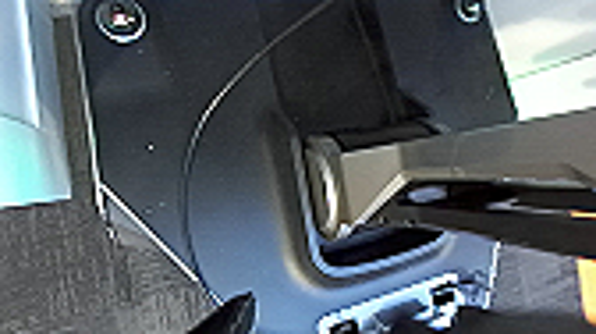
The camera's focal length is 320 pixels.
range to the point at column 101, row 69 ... 36.6 centimetres
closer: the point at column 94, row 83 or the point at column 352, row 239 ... the point at column 94, row 83
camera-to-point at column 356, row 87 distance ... 49.3 centimetres
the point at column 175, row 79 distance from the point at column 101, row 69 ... 8.2 centimetres
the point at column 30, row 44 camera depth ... 39.7 centimetres
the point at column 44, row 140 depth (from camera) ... 42.0 centimetres
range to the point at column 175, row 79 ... 38.9 centimetres
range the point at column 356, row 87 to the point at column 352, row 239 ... 23.3 centimetres
